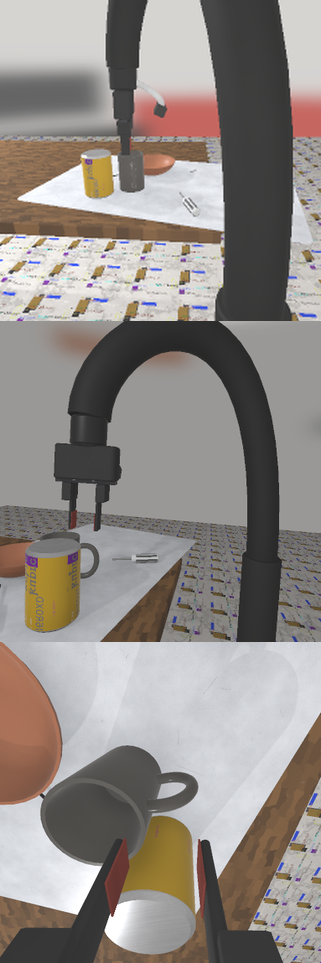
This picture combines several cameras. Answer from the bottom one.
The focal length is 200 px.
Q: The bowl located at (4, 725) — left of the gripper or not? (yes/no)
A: Yes.
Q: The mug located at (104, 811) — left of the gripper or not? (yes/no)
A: Yes.
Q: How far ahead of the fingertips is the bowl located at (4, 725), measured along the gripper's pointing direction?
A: 112 mm.
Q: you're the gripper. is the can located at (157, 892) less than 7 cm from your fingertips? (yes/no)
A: Yes.
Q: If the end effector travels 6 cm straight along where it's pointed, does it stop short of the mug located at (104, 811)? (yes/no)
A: Yes.
